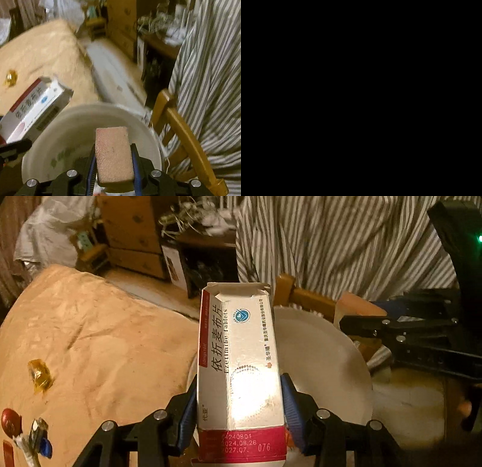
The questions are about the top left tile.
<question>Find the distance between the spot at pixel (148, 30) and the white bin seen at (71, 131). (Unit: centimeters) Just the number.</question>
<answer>83.4</answer>
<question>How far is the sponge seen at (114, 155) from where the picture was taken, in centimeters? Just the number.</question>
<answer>9.8</answer>
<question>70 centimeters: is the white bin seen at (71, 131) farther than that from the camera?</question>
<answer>no</answer>
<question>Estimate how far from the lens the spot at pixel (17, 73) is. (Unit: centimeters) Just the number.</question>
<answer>45.8</answer>
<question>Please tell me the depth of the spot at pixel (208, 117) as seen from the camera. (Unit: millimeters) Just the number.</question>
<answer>462</answer>
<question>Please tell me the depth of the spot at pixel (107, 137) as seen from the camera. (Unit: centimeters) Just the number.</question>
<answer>11.1</answer>
